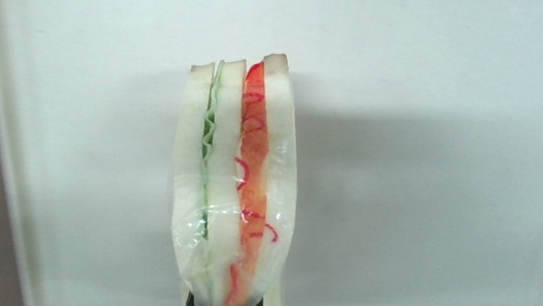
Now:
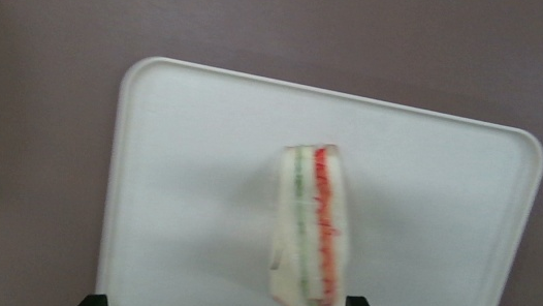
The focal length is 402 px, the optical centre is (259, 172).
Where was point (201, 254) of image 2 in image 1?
[160, 234]
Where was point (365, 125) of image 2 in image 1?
[375, 0]
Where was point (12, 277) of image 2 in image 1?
out of view
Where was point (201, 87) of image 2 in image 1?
out of view
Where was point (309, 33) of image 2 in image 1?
out of view
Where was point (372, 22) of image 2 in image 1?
out of view
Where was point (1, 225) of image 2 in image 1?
out of view
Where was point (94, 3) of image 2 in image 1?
out of view
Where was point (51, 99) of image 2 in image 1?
out of view
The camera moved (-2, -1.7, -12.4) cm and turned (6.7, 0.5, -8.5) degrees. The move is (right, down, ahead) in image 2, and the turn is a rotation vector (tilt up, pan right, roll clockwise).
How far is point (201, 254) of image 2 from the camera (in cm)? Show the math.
In image 1: (160, 234)
Lens distortion: small
With the camera's turn undone = (160, 234) rotated by (-6.7, -0.5, 8.5) degrees = (142, 267)
Parallax in x = 142 − 201 = -59 px
Pixels from centre = 142 − 259 = -117 px
Depth = (focal length × move right − pixels from centre × move ahead) / parallax = (402 × (-2) − (-117) × (-12.4)) / (-59) = (-804 − 1450.8) / (-59) = -2254.8 / (-59) = 38.2 cm
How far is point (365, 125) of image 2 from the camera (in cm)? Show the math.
In image 1: (375, 0)
Lens distortion: small
With the camera's turn undone = (375, 0) rotated by (-6.7, -0.5, 8.5) degrees = (387, 71)
Parallax in y = 71 − 125 = -54 px
Pixels from centre = 71 − 172 = -101 px
Depth = (focal length × move down − pixels from centre × move ahead) / parallax = (402 × (-1.7) − (-101) × (-12.4)) / (-54) = (-683.4 − 1252.4) / (-54) = -1935.8 / (-54) = 35.8 cm
